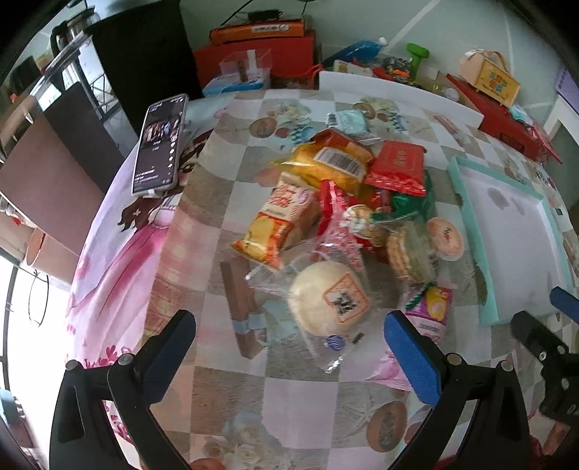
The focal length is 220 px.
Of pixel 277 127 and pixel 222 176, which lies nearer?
pixel 222 176

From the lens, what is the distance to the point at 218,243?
210mm

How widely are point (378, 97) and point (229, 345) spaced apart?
1.616 feet

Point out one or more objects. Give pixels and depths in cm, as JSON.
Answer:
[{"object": "pink packet", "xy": [429, 318], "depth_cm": 14.4}, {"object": "orange-and-white cake packet", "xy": [279, 221], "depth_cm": 18.4}, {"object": "yellow bread bag", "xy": [326, 165], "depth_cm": 19.6}, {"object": "table", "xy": [290, 401], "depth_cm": 15.3}, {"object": "red packet", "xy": [398, 168], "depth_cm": 20.0}, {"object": "phone", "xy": [159, 145], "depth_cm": 24.8}]

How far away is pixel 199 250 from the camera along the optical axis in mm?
199

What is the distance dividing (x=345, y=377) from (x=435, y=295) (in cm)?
10.2

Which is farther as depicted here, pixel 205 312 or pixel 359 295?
pixel 205 312

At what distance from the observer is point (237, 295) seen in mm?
194

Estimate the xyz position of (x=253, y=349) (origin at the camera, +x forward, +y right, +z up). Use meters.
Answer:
(0.174, -0.030, -0.086)

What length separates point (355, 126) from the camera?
24.4cm

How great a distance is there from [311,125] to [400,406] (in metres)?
0.360

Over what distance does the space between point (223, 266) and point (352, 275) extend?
119 mm

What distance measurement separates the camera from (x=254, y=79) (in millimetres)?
379

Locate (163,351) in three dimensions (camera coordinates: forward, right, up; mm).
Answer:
(71, -50, -41)

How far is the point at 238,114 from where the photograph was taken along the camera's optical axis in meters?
0.301

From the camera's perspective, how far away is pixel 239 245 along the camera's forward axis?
191 millimetres

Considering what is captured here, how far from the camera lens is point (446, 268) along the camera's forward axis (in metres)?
0.196

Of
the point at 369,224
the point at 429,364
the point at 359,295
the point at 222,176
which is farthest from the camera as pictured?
the point at 222,176
